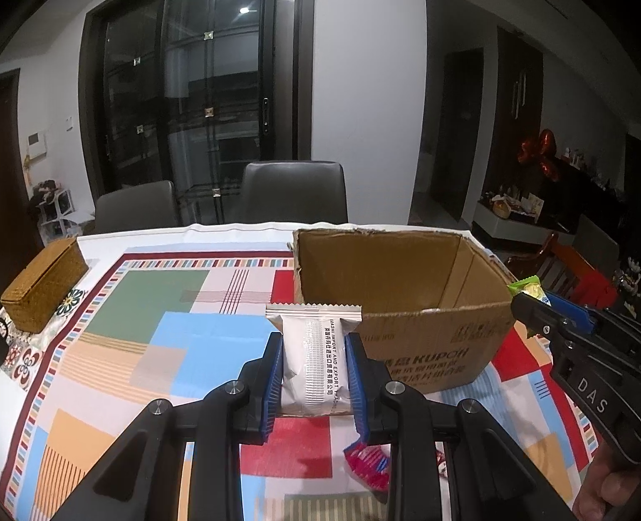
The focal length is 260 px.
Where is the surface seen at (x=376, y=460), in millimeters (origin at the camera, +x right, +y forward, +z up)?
(54, 180, -184)

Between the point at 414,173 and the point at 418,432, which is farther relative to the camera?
the point at 414,173

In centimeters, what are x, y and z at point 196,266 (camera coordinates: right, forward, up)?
(-26.1, 49.4, -1.1)

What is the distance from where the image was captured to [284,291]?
43.7 centimetres

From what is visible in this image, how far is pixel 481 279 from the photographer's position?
279 millimetres

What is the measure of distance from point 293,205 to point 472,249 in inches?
27.31

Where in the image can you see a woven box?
[43,290]

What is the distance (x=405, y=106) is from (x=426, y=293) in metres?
1.194

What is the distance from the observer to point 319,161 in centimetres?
89.5

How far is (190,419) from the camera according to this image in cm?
5.9

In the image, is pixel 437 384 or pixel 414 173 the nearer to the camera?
pixel 437 384

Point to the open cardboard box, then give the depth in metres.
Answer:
[421, 338], 0.197 metres

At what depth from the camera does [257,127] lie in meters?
1.280

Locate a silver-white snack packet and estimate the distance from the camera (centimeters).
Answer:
[315, 358], 10.2 centimeters

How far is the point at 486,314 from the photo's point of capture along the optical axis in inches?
7.57

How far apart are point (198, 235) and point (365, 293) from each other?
0.476 m

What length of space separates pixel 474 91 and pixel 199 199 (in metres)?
2.924

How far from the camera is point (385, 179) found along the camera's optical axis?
1355mm

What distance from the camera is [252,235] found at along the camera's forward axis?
0.614 m

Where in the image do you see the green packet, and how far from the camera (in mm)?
(529, 289), 132 mm

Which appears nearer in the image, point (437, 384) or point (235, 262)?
point (437, 384)
